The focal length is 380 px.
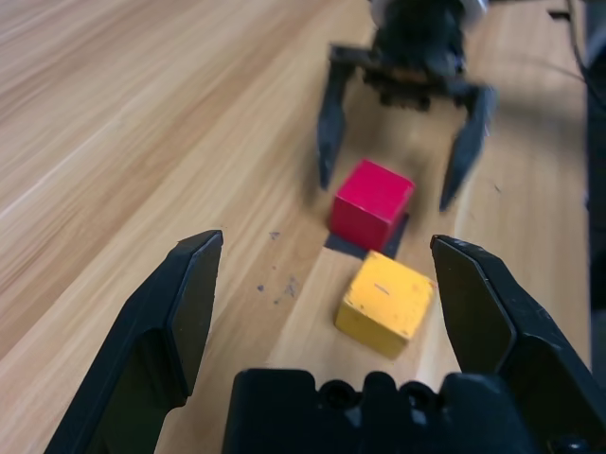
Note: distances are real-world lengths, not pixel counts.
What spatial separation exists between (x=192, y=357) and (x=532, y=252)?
10.04 inches

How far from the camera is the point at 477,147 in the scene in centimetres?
21.8

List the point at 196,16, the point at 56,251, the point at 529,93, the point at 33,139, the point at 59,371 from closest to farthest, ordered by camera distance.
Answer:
1. the point at 59,371
2. the point at 56,251
3. the point at 33,139
4. the point at 529,93
5. the point at 196,16

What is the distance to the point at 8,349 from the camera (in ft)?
0.707

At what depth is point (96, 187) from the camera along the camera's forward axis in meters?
0.292

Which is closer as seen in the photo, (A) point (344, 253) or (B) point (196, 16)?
(A) point (344, 253)

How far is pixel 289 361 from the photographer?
21.3 cm

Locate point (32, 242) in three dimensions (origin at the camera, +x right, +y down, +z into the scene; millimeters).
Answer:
(-191, 9, 260)

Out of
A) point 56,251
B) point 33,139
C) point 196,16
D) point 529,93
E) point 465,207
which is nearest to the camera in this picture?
point 56,251

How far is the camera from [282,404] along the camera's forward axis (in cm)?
5.9

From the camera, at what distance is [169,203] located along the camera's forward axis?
28.2 centimetres

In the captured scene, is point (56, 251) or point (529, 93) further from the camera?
point (529, 93)

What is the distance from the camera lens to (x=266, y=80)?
0.383m

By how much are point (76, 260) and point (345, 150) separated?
0.221 m

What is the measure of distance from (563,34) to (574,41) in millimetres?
18

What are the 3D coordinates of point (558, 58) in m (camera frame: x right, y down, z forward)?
(0.290, -0.195, 0.421)

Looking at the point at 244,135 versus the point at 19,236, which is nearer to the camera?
the point at 19,236

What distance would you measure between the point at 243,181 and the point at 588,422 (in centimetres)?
26.3

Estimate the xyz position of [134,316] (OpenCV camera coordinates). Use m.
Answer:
(-0.035, 0.018, 0.077)

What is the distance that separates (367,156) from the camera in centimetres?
31.7

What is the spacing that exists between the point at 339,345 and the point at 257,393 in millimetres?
166

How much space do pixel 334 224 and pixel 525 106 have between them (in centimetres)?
25.2

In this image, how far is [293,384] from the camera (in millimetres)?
62
